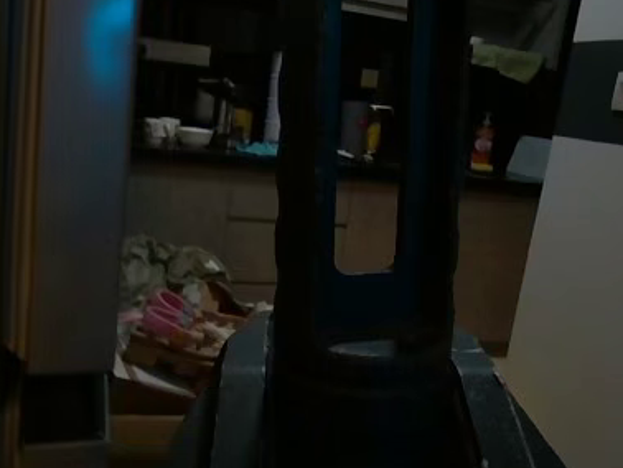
Checking: how far is point (506, 437) from my camera right now?
(a) 14.3 inches
(b) 3.0 inches
(c) 6.6 inches
b
So how far away from us is point (449, 379) in this picture?
(a) 1.9 inches
(b) 3.2 inches
b
What is the Euclidean distance between point (208, 404) and point (374, 396) (inches)?
0.8 inches
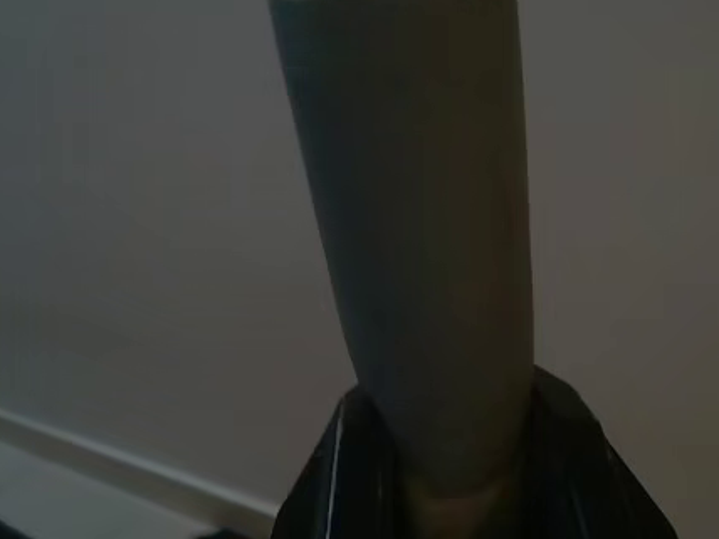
Checking: how far is point (548, 474) from my camera right now?
(a) 0.7 inches
(b) 0.4 inches
(c) 2.9 inches
(d) 1.5 inches
c
So how far away from us is point (393, 271) in this picture?
(a) 2.7 inches
(b) 8.9 inches
(c) 4.9 inches
a
What is the Euclidean distance between point (548, 474) and point (499, 400) (inches)?
0.4 inches
